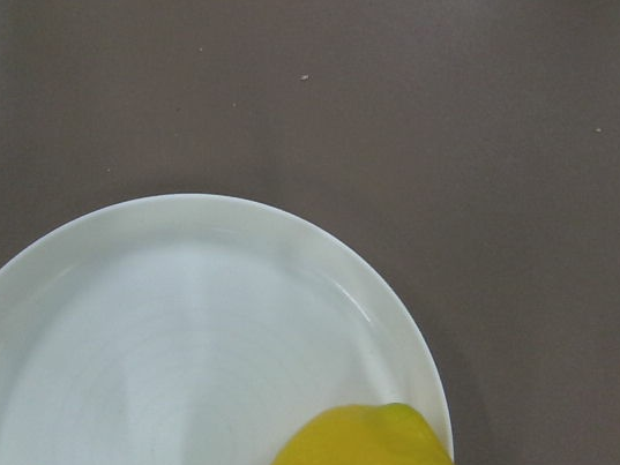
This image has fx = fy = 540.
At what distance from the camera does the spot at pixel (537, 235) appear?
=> 226 millimetres
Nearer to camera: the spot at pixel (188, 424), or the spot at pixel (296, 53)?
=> the spot at pixel (188, 424)
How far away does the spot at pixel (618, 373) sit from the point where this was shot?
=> 217 millimetres
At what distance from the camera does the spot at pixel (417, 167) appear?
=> 229 millimetres
